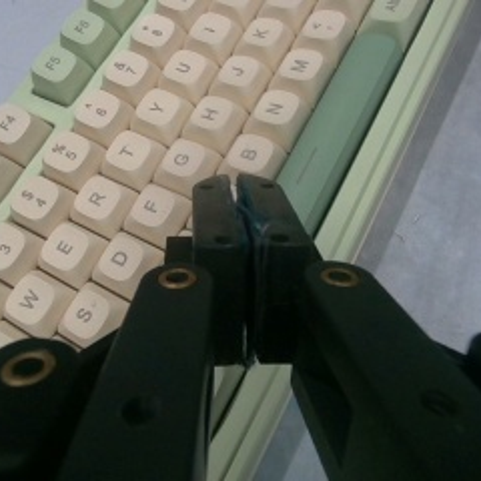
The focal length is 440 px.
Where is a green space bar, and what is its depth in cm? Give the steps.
Position in the image: (333, 135)
Opposite edges: (312, 115), (362, 140)
Size in the image = sqrt((362 - 312)**2 + (140 - 115)**2) = 56 px
Physical size ~ 1.8 cm
Depth = focal length * physical size / size in the image = 440 * 1.8 / 56 = 14.1 cm
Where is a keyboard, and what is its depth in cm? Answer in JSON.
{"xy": [179, 91], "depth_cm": 15.3}
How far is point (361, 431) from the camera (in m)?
0.058
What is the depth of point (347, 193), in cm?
13.2
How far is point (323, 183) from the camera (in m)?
0.128
